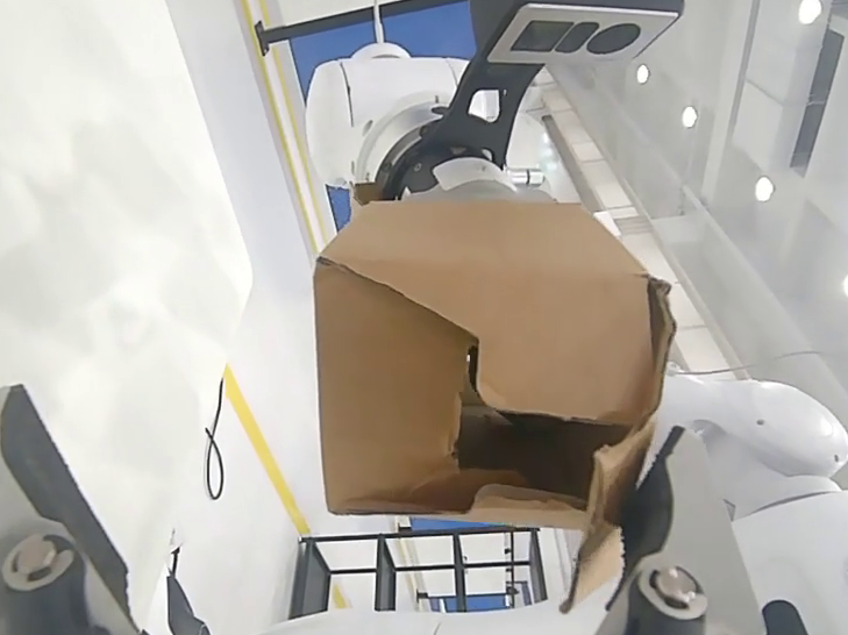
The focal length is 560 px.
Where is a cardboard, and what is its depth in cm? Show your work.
Pixel: (491, 342)
Endpoints: (316, 330), (655, 408)
Apparent size = √((655 - 316)² + (408 - 330)²) = 348 px
Actual size ≈ 7.8 cm
Distance = focal length × actual size / apparent size = 560 × 7.8 / 348 = 12.6 cm
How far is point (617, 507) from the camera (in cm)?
11.1
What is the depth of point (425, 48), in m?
2.594
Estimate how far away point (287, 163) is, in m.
2.930
